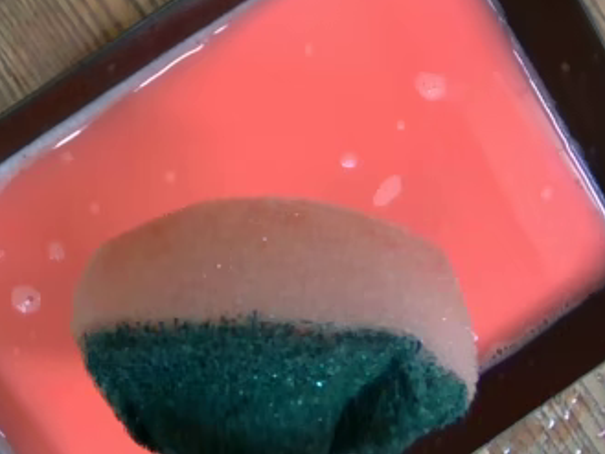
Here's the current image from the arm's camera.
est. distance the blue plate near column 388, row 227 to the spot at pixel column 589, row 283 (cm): Not in view.
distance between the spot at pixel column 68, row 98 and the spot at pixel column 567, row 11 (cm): 17.5
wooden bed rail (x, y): Not in frame.
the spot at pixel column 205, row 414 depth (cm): 6.8
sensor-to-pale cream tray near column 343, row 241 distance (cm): Not visible.
